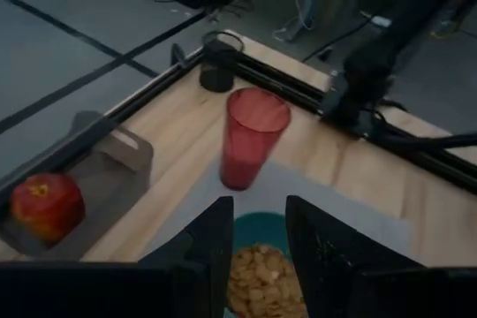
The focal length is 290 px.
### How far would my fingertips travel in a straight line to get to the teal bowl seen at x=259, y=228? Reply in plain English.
About 29.7 cm straight-line.

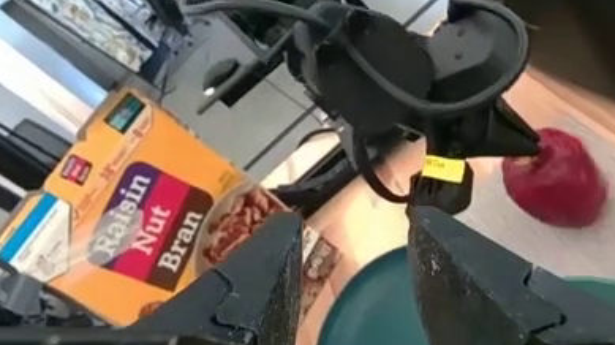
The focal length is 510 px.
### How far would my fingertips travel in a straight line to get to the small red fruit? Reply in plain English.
About 35.9 cm straight-line.

